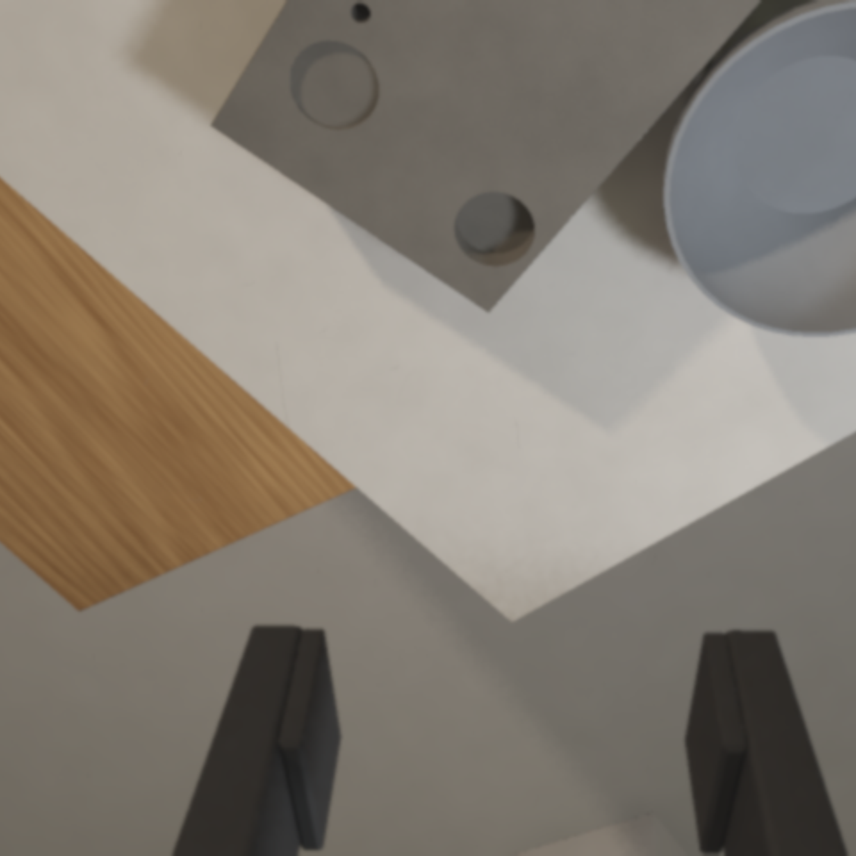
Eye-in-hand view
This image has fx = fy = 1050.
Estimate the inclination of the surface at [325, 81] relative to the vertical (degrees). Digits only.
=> 90
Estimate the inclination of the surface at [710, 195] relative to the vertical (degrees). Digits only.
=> 49
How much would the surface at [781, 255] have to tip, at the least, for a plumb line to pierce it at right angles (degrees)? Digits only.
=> 42
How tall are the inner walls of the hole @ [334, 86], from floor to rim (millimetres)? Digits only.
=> 3
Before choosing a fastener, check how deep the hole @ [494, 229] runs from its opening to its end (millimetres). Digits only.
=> 12
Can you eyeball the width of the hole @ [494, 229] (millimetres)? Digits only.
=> 34
